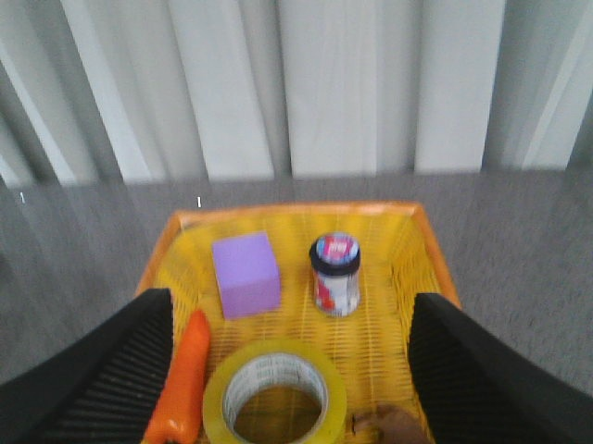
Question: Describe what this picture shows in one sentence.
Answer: Two dark gripper fingers reach over a yellow-orange tray holding a purple block, a small dark-topped cylinder, a long orange object, a roll of tape and a brown item, on a dark grey surface in front of pale vertical folds or panels.

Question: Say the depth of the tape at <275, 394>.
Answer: 16.0 inches.

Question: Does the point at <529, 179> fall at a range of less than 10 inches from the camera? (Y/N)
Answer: N.

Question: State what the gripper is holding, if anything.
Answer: Nothing

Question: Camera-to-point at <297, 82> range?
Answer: 23.3 inches.

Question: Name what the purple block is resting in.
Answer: A yellow-orange tray

